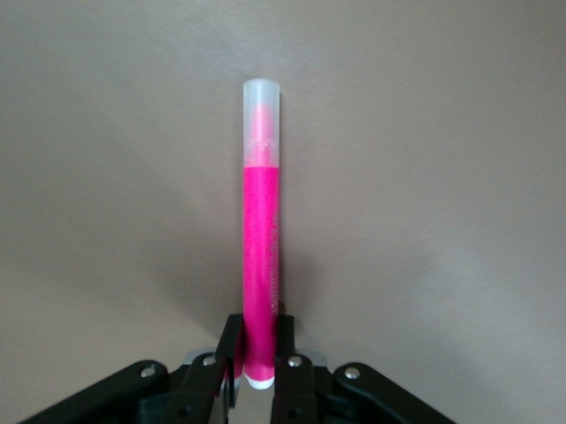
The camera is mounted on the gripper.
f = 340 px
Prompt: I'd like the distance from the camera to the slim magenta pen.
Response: about 0.140 m

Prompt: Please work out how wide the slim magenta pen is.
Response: about 0.015 m

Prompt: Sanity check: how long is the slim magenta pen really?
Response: about 0.129 m

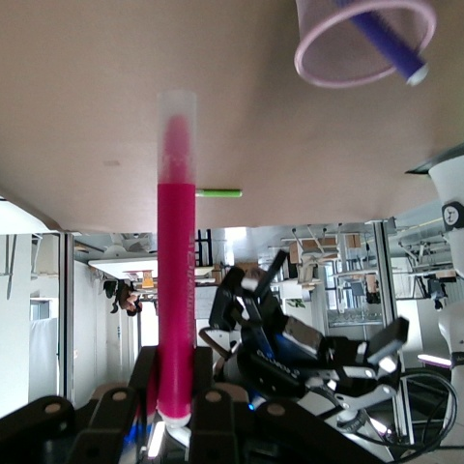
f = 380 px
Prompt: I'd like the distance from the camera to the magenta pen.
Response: about 0.138 m

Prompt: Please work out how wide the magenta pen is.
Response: about 0.014 m

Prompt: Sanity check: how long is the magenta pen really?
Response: about 0.124 m

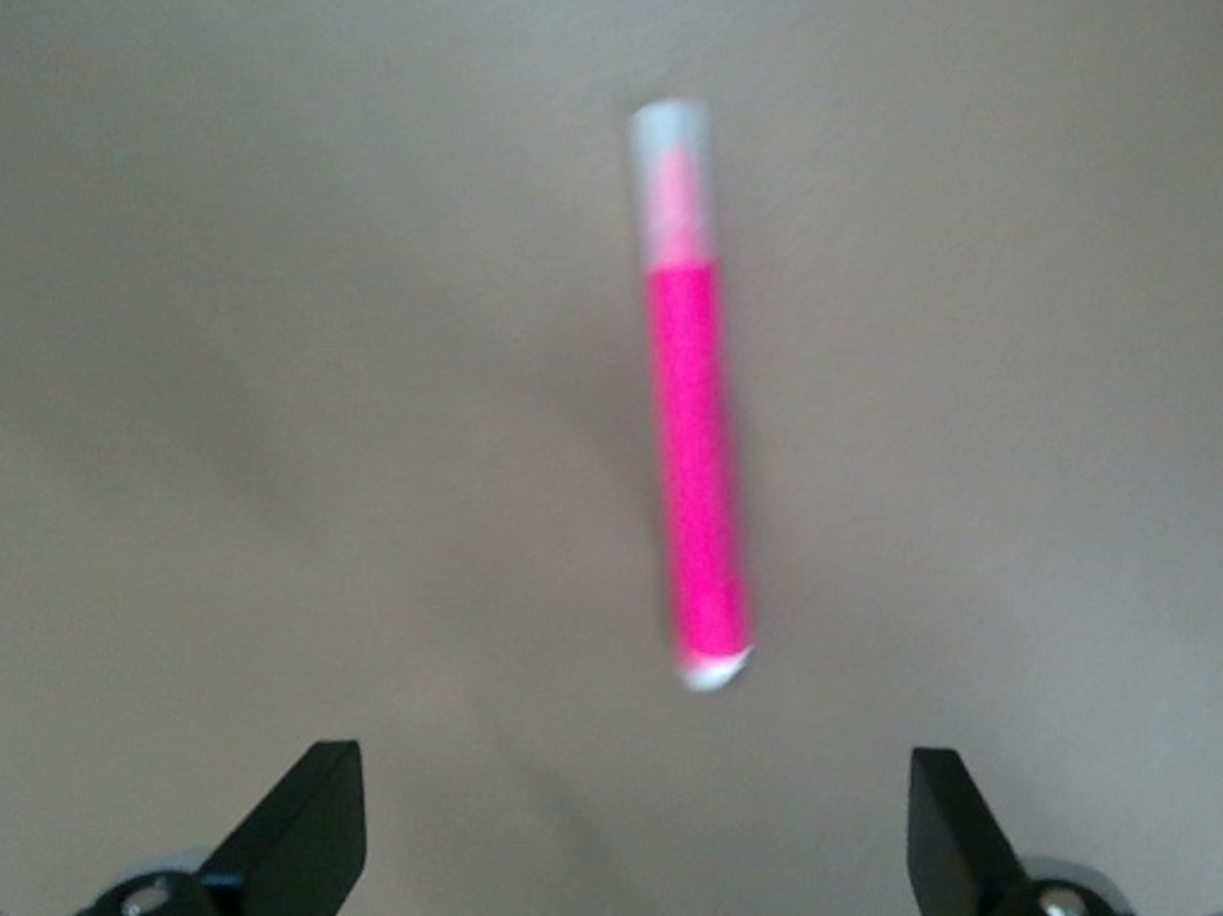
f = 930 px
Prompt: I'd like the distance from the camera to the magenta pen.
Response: about 0.210 m

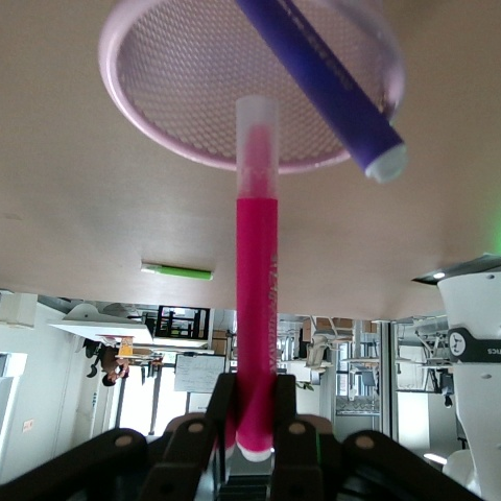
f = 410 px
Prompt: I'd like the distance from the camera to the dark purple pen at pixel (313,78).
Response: about 0.119 m

